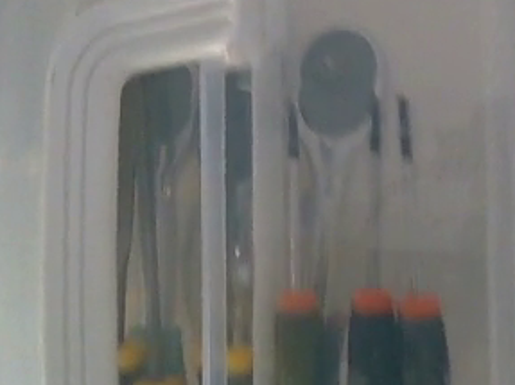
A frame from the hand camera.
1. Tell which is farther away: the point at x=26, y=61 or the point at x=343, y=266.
The point at x=26, y=61
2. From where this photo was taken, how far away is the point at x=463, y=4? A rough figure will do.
Approx. 25 cm
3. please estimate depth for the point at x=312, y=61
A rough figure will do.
Approx. 27 cm
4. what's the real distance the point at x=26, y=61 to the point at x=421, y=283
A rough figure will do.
Approx. 19 cm
